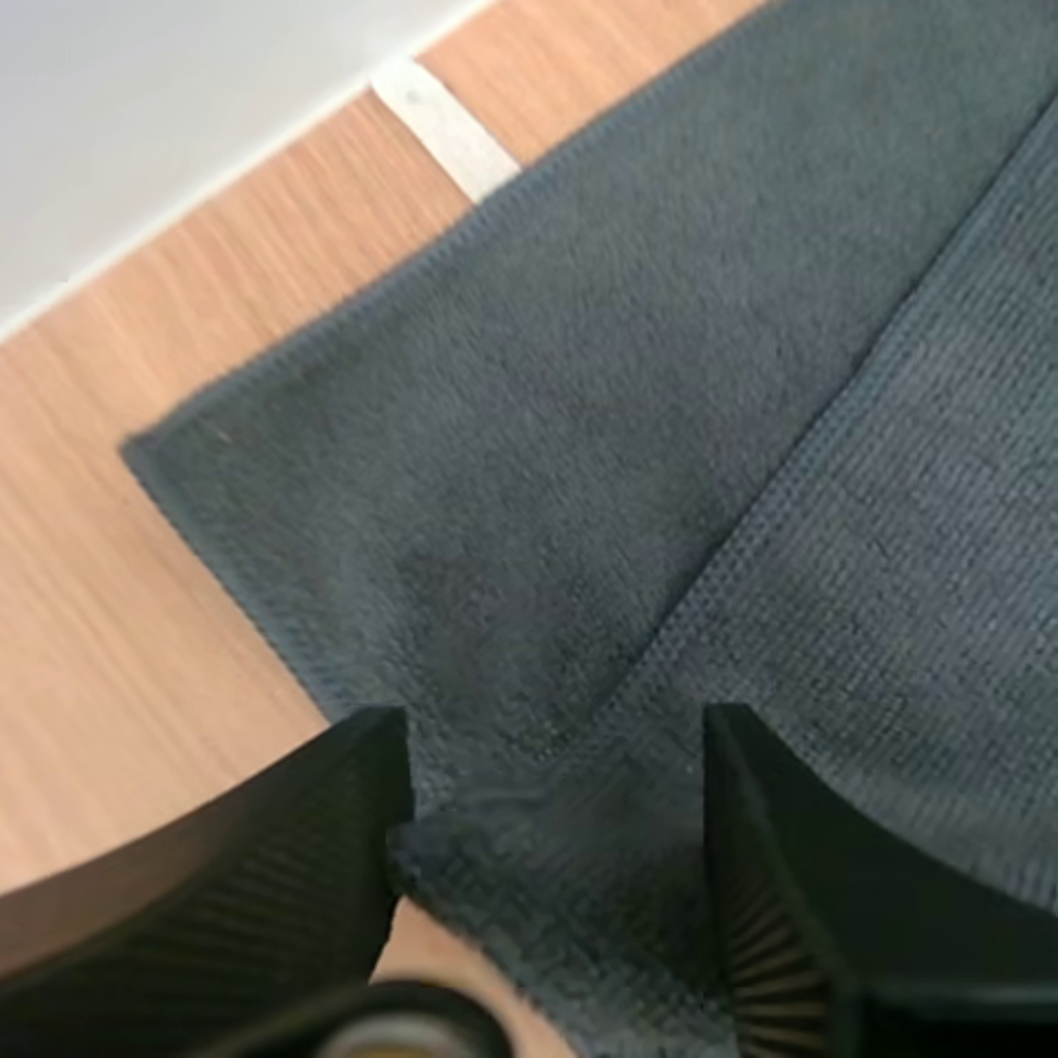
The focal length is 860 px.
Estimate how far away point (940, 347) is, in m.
0.153
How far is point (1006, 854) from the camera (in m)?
0.136
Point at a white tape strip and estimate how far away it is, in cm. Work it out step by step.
Position in the image: (448, 131)
Endpoints: (387, 65), (498, 185)
Span in the image = √((498 - 387)² + (185 - 65)²) = 163 px
True span ≈ 3.2 cm
Distance = focal length · true span / span in the image = 860 · 3.2 / 163 = 16.9 cm
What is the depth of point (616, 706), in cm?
13.9
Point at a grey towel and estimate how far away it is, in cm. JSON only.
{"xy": [1026, 596], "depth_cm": 14.7}
